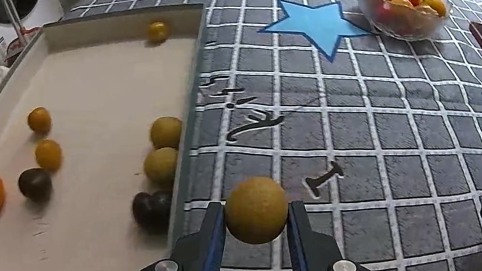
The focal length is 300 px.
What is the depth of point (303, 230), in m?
0.098
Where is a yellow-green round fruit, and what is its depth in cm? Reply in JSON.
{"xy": [257, 205], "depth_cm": 10.8}
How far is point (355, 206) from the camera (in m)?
0.188
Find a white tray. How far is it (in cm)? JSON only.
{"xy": [105, 84], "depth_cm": 25.9}
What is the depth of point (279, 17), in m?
0.334
